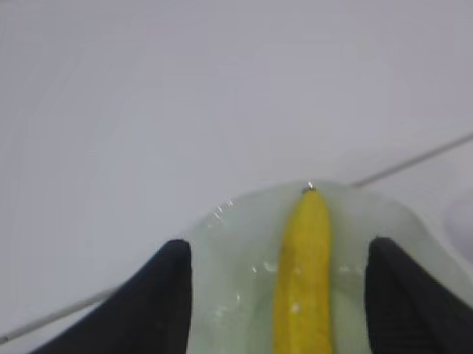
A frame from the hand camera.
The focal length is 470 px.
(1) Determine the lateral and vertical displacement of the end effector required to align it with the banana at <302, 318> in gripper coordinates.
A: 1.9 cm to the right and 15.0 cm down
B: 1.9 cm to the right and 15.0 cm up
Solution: A: 1.9 cm to the right and 15.0 cm down
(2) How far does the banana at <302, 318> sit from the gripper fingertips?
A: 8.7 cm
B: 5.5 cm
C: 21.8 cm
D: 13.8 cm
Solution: C: 21.8 cm
